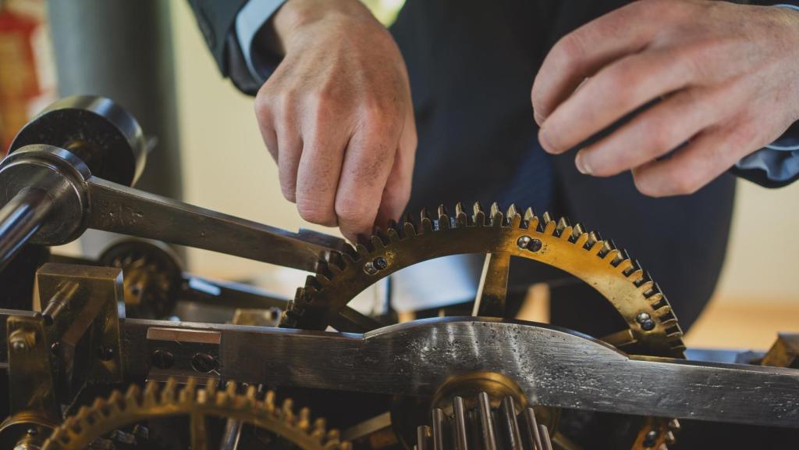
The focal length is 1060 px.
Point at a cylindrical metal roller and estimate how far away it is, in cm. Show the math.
Location: (90, 135)
Endpoints: (34, 118), (146, 155)
Size in pixels = √((146 − 34)² + (155 − 118)²) = 118 px
True size ≈ 6.9 cm
Depth = focal length × true size / size in pixels = 1060 × 6.9 / 118 = 62.0 cm
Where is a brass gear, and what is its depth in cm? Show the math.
Location: (502, 245)
Endpoints: (323, 261), (668, 302)
Size in pixels = √((668 − 323)² + (302 − 261)²) = 347 px
True size ≈ 17.6 cm
Depth = focal length × true size / size in pixels = 1060 × 17.6 / 347 = 53.8 cm
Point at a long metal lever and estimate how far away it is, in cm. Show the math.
Location: (201, 227)
Endpoints: (89, 201), (342, 249)
Size in pixels = √((342 − 89)² + (249 − 201)²) = 258 px
True size ≈ 13.7 cm
Depth = focal length × true size / size in pixels = 1060 × 13.7 / 258 = 56.3 cm
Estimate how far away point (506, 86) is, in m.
0.820
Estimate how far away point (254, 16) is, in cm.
66.4
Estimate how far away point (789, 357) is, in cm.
55.5
